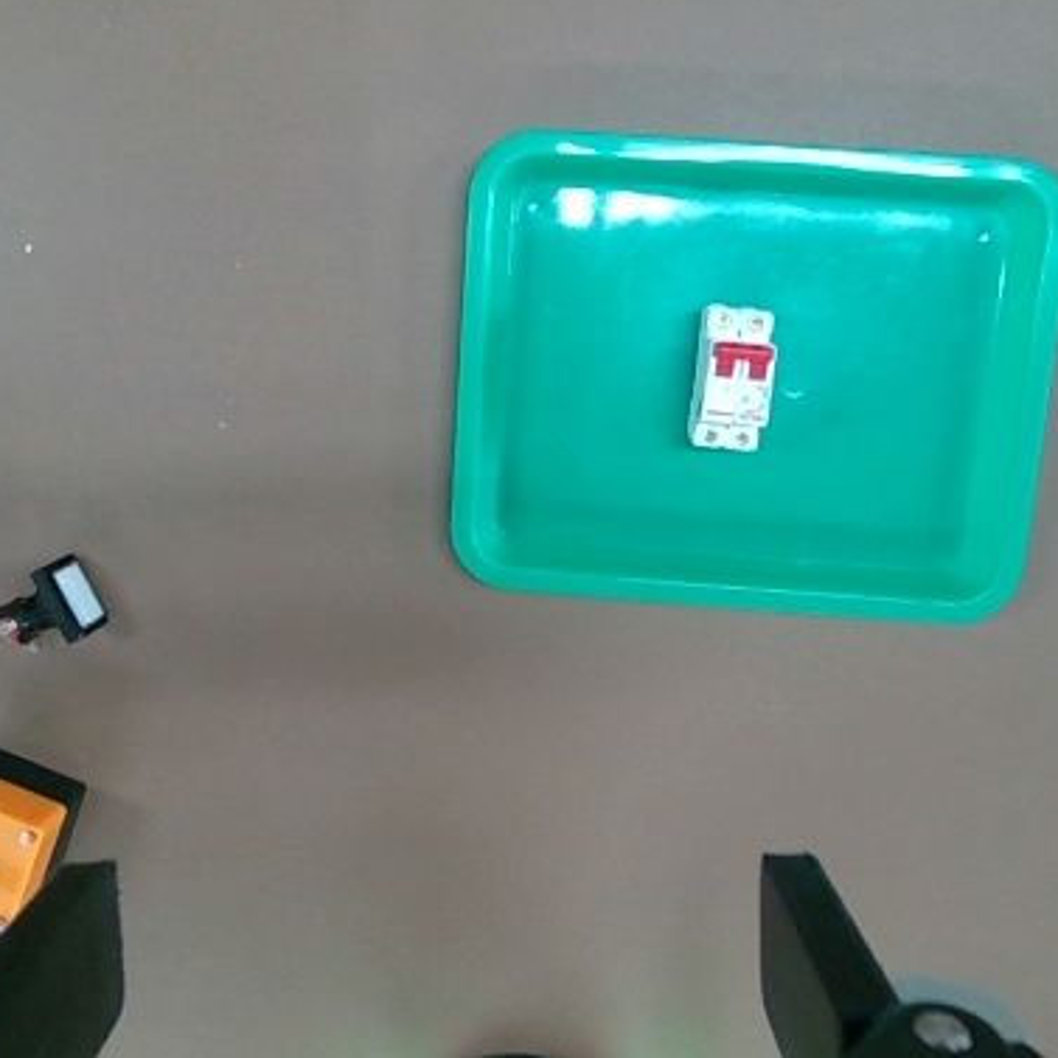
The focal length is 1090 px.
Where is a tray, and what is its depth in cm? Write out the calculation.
Pixel: (907, 273)
Endpoints: (462, 355), (1047, 395)
Size in pixels = √((1047 − 462)² + (395 − 355)²) = 586 px
Real size ≈ 33.0 cm
Depth = focal length × real size / size in pixels = 1090 × 33.0 / 586 = 61.4 cm
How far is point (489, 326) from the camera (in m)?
0.627
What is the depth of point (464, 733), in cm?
68.9
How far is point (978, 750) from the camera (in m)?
0.666
